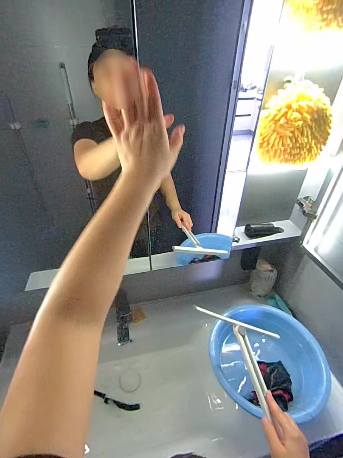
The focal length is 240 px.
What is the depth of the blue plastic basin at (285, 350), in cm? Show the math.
Edge pixels: (211, 364), (328, 365)
True size ≈ 34.9 cm
Size in pixels = √((328 − 211)² + (365 − 364)²) = 117 px
Distance = focal length × true size / size in pixels = 240 × 34.9 / 117 = 71.6 cm
